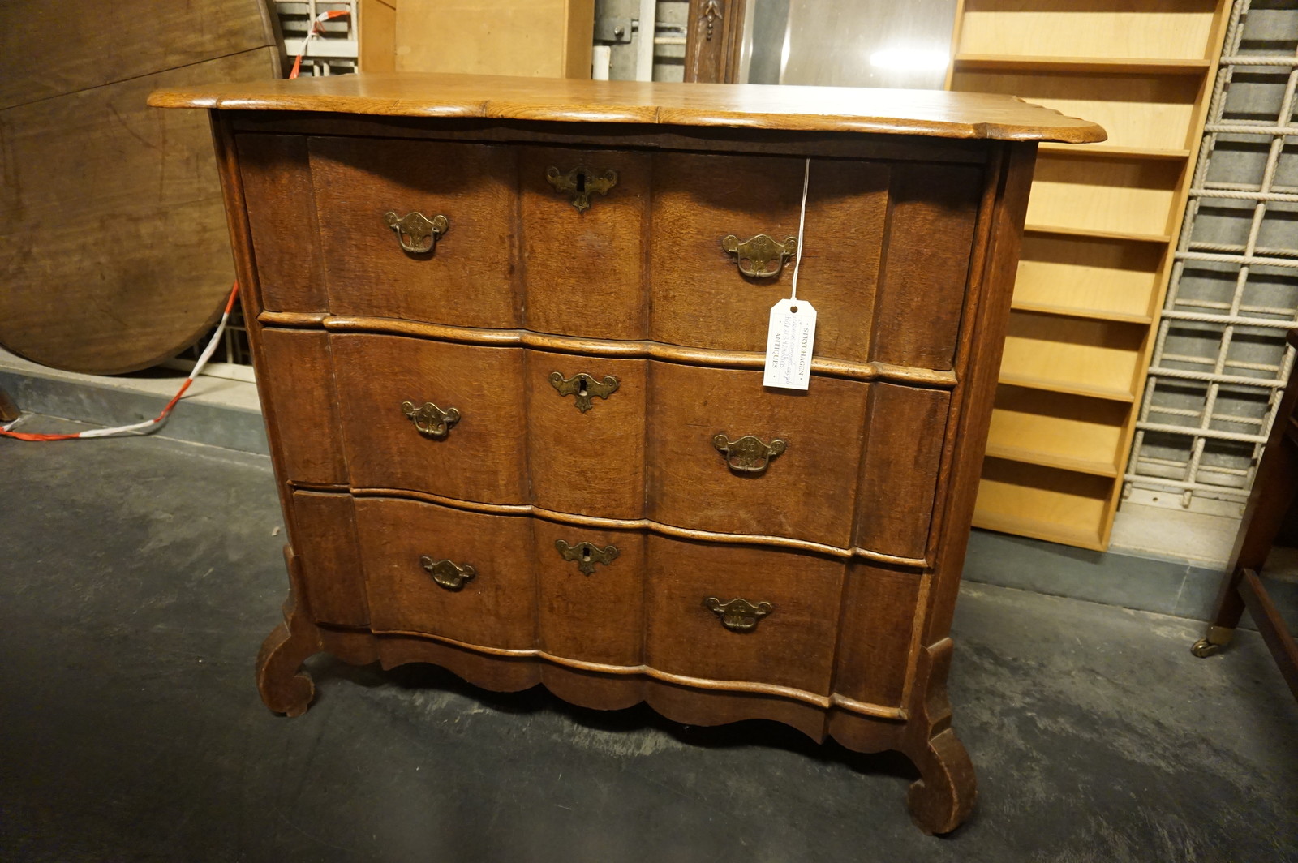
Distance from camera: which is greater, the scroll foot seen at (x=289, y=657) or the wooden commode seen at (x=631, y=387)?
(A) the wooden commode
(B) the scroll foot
(B)

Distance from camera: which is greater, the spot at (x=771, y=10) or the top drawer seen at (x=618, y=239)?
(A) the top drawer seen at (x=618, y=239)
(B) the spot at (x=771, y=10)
(B)

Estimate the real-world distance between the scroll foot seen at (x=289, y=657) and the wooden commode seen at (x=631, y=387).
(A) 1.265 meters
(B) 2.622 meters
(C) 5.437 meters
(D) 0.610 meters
(D)

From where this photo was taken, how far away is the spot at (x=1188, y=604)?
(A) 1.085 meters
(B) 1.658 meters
(B)

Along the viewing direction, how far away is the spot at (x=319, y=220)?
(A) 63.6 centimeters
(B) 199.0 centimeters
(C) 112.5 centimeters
(C)

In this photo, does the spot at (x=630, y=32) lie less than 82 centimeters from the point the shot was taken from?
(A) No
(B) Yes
(A)

